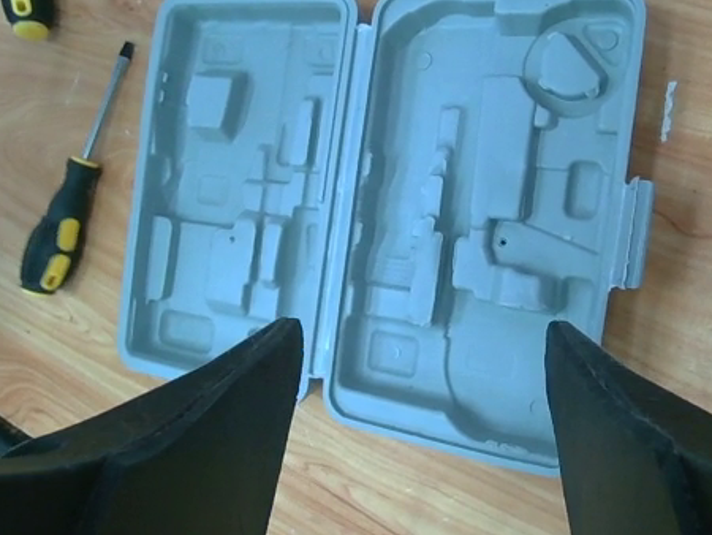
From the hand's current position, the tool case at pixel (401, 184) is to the left.
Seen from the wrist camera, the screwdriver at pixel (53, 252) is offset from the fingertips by 223 mm to the left.
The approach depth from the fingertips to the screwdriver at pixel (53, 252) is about 148 mm.
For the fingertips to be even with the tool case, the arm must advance 134 mm.
